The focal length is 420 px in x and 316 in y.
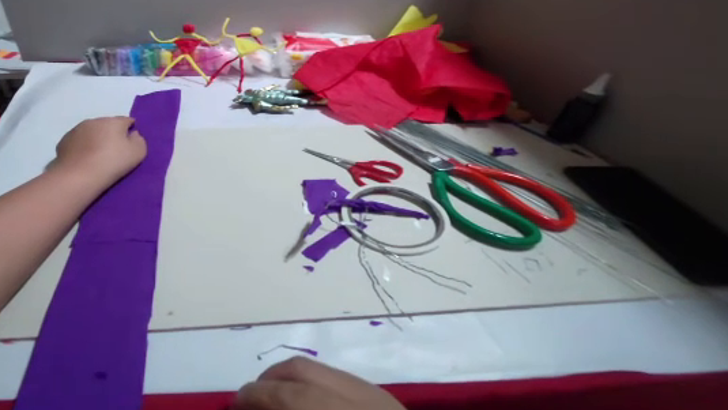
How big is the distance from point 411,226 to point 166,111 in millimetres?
326

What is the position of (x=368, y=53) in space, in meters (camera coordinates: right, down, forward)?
(0.018, -0.280, 0.588)

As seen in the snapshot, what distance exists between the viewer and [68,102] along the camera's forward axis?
0.484 m

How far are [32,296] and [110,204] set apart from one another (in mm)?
108

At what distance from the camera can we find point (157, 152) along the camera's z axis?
1.371 feet

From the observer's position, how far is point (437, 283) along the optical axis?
381 mm

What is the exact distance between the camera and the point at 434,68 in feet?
1.962

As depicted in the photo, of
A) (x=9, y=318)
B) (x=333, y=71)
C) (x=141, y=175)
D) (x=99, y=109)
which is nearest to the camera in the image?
(x=9, y=318)

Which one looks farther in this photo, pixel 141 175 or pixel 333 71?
pixel 333 71

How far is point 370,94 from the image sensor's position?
1.910ft

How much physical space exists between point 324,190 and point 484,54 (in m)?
0.485

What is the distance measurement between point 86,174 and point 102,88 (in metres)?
0.303

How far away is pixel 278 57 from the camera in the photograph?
63.7cm

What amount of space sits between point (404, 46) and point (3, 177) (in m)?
0.547

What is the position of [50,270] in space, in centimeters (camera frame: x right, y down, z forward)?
(-23.2, 7.2, 30.8)

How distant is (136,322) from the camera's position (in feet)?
0.976

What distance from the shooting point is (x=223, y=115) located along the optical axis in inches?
20.53

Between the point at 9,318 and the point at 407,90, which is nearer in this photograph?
the point at 9,318

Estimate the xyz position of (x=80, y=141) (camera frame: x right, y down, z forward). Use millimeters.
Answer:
(-259, -67, 347)

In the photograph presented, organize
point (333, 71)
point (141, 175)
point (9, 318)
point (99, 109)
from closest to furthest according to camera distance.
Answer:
point (9, 318) → point (141, 175) → point (99, 109) → point (333, 71)

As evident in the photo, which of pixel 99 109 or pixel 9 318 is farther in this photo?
pixel 99 109

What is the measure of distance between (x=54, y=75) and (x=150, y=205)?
1.388 ft

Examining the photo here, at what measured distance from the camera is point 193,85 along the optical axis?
57.9cm
